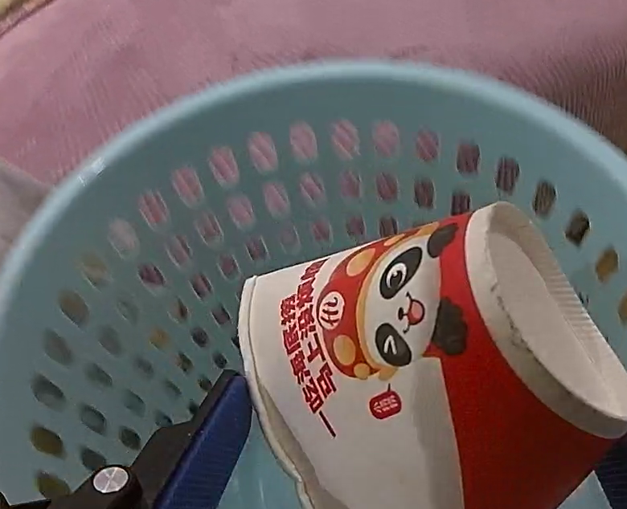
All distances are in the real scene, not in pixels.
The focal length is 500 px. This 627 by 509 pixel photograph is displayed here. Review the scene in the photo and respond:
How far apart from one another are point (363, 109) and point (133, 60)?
0.592 m

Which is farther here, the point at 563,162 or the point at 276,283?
the point at 563,162

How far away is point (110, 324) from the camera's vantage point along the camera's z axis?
0.222m

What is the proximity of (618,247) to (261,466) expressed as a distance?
283mm

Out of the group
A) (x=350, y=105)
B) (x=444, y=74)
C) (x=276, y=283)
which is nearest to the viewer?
(x=276, y=283)

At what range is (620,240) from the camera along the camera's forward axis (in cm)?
15.2

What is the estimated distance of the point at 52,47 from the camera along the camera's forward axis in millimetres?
870

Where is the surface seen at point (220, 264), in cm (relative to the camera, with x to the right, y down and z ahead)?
(-5.2, 0.5, 27.1)

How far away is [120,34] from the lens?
773mm

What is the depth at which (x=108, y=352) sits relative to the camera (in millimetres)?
222

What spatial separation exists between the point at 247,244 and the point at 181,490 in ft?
0.652

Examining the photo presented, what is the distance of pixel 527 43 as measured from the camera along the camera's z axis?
48.8 cm

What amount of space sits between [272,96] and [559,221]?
0.453 ft

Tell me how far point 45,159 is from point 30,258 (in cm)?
48.5

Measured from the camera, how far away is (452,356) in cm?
7.6

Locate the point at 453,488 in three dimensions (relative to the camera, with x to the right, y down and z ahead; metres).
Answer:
(0.022, 0.040, 0.076)

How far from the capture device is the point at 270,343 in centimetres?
11.1

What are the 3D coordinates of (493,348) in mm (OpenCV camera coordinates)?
(27, 14, 71)

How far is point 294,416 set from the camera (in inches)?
3.95

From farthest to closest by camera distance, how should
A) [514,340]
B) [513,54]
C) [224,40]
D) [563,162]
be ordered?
[224,40] > [513,54] > [563,162] > [514,340]

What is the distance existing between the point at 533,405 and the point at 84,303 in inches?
7.70

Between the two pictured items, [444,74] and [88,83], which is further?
[88,83]

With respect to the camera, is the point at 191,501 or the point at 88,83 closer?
the point at 191,501
